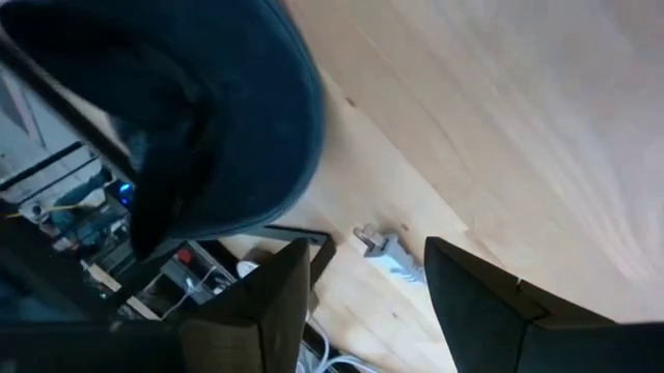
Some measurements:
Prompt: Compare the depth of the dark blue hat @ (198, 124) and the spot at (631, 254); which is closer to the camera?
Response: spot at (631, 254)

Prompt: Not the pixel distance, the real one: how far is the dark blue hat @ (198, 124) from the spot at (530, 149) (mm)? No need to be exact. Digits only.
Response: 185

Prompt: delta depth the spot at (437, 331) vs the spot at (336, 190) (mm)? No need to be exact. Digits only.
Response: 53

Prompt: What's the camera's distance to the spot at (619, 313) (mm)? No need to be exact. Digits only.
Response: 164

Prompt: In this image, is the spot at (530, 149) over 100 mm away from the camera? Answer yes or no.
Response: yes

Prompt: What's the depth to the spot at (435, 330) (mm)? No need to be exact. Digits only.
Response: 269

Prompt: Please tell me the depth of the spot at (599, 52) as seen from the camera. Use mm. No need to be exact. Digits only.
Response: 102

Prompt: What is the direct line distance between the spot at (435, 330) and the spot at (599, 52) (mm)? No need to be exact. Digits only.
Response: 228

